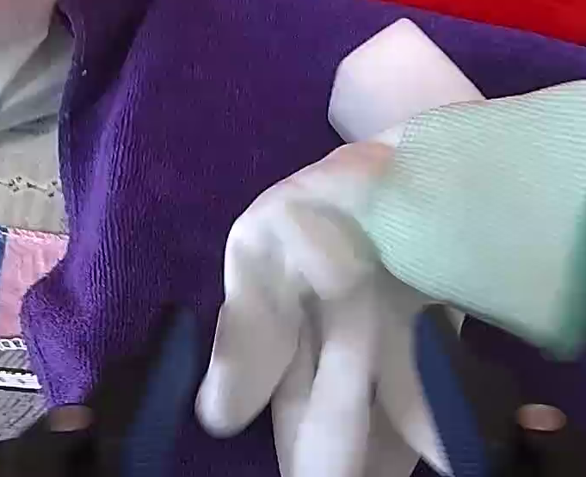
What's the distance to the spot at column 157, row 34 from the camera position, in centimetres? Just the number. 16
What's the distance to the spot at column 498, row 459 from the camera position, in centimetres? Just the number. 7
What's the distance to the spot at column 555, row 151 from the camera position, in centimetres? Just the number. 11
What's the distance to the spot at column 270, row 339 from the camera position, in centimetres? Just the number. 13
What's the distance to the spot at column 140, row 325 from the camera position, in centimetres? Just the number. 13
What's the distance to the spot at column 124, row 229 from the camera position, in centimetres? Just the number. 14
